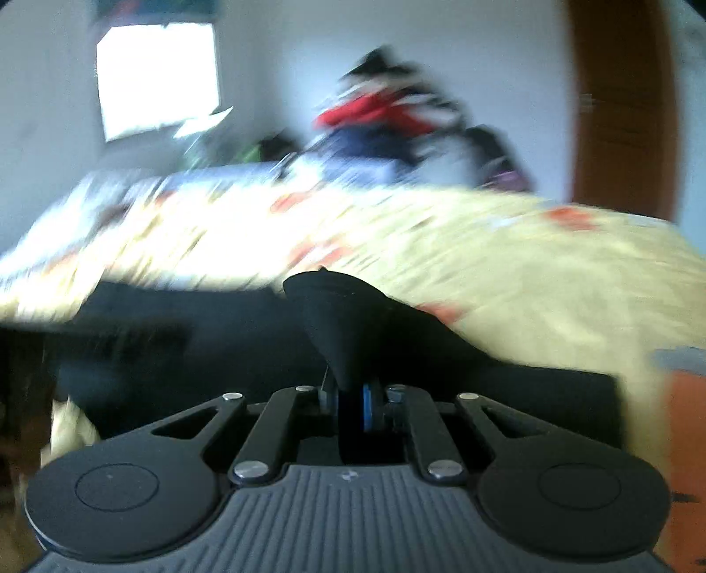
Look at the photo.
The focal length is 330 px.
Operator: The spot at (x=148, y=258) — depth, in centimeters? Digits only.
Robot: 52.4
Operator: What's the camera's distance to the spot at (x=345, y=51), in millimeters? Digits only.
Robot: 2144
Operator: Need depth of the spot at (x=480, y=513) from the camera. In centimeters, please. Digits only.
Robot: 4.4
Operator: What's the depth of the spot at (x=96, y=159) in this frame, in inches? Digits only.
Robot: 63.0
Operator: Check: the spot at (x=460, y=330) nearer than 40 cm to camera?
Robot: Yes.
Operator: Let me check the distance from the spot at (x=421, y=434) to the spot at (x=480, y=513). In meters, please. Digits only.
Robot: 0.027
